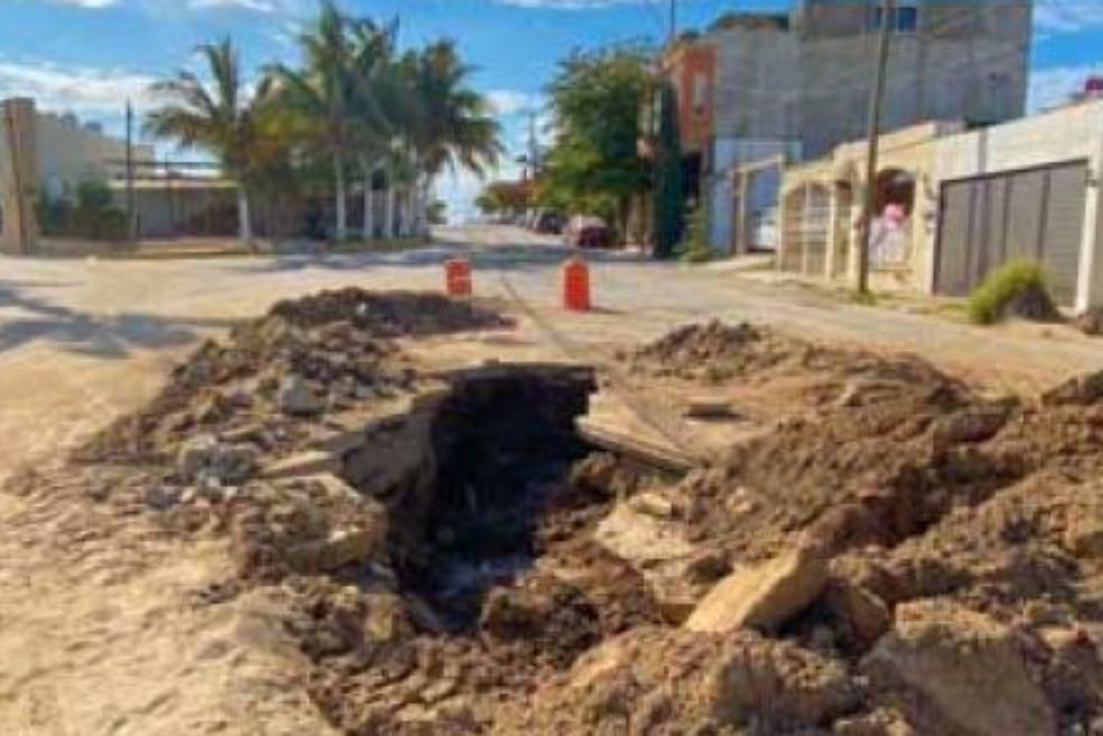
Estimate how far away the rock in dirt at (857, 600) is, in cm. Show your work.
Edges: (834, 561), (876, 643)
Physical size ≈ 27.8 cm
Size in pixels = √((876 - 834)² + (643 - 561)²) = 92 px
Focal length ≈ 1000 px
Distance from the camera = focal length × physical size / size in pixels = 1000 × 27.8 / 92 = 302.2 cm
